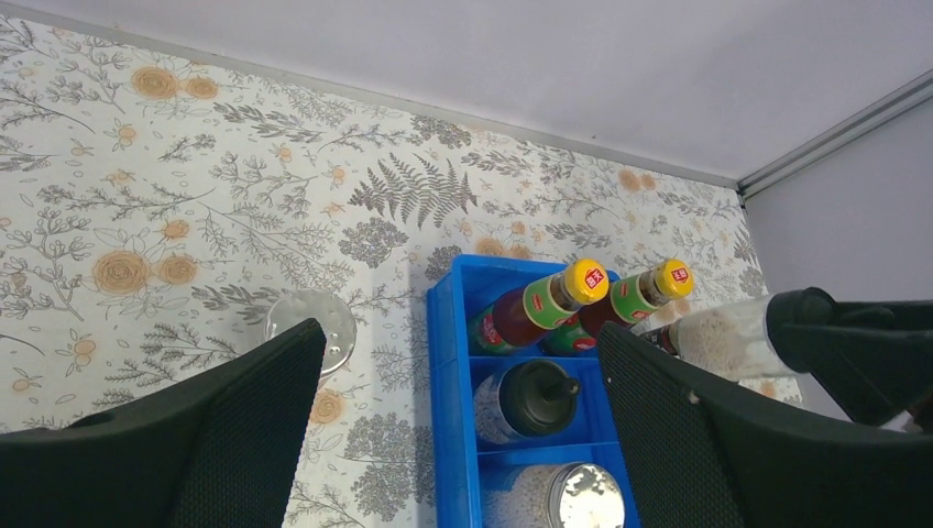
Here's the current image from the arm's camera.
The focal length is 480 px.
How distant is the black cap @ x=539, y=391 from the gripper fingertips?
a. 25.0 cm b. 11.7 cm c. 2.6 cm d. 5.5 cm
a

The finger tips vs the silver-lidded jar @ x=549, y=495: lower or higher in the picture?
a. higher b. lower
a

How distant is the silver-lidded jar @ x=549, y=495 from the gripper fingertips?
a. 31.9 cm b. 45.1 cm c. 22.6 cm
c

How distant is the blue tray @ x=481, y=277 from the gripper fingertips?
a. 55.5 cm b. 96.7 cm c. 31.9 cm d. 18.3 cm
c

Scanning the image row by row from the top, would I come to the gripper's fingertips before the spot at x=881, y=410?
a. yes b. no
a

